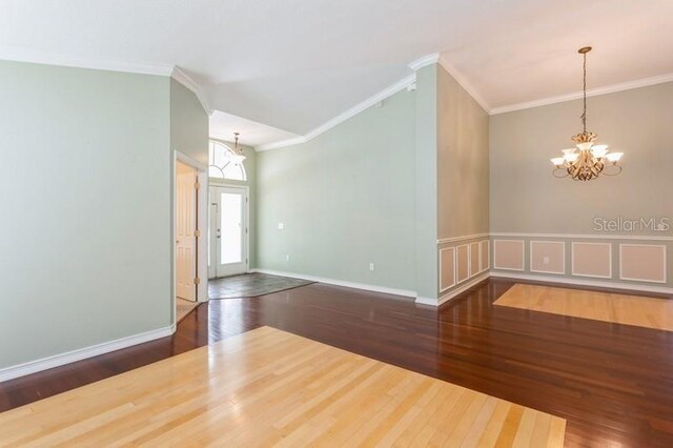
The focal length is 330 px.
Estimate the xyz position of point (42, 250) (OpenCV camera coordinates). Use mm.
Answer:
(-2532, 231, 2828)

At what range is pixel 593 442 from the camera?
1.85 m

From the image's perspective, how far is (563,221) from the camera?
614cm

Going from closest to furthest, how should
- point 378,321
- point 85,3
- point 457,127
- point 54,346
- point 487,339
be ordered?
point 85,3
point 54,346
point 487,339
point 378,321
point 457,127

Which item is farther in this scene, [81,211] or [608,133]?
[608,133]

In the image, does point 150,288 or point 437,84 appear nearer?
point 150,288

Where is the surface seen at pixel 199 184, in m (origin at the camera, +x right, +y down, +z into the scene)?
(-1.99, -0.57, 4.75)

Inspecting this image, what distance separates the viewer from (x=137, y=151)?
11.0 feet

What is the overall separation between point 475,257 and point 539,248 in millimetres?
1414

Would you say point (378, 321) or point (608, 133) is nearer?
point (378, 321)

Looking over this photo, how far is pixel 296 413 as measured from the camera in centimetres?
213

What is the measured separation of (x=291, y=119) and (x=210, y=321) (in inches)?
151

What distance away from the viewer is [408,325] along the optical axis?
3879 mm

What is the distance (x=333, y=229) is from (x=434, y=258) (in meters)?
2.39

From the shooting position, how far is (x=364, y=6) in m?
2.98

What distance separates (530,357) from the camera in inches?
118

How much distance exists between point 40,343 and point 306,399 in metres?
2.39

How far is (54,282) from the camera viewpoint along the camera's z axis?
2889 millimetres

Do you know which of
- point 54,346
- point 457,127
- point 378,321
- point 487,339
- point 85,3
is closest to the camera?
point 85,3

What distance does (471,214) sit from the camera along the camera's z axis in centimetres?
588

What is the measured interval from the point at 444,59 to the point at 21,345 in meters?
5.61

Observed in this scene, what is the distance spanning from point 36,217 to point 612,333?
573 centimetres

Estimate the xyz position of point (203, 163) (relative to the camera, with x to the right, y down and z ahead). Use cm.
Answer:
(-189, -86, 468)
